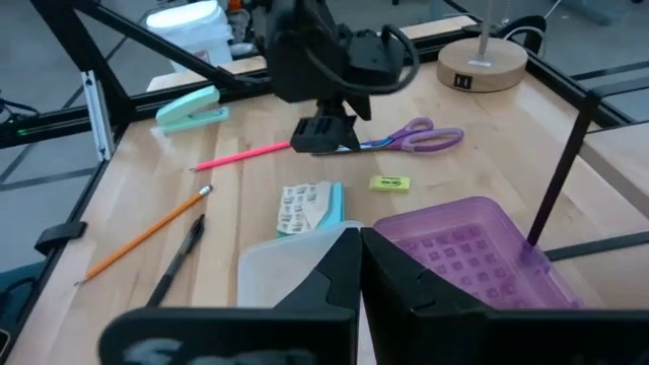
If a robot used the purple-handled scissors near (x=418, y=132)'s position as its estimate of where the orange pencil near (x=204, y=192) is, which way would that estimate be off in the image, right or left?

Right.

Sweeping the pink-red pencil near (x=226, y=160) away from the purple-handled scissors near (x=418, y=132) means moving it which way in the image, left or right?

Left.

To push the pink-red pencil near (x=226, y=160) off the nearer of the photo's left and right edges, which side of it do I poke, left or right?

Right.

